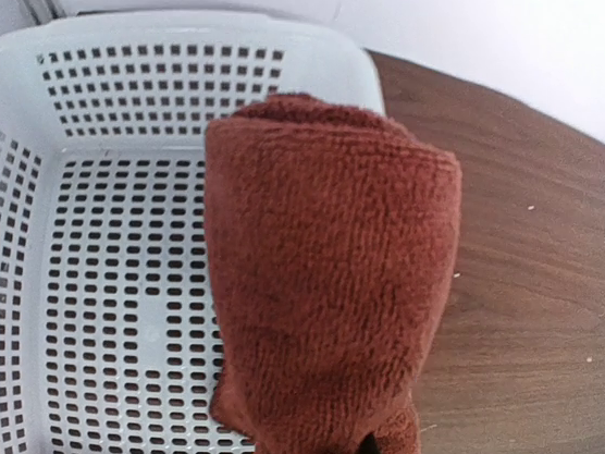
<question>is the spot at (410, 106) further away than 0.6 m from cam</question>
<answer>No</answer>
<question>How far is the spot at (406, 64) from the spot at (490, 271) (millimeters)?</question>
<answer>About 218 mm, straight-line.</answer>
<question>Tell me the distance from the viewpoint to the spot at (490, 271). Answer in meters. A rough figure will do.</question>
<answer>Depth: 0.29 m.</answer>
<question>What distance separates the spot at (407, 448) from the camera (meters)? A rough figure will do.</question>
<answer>0.07 m.</answer>
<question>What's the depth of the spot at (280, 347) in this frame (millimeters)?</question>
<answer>Somewhere near 67 mm.</answer>
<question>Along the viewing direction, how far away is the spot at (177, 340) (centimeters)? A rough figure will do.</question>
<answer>Roughly 23 cm from the viewpoint.</answer>
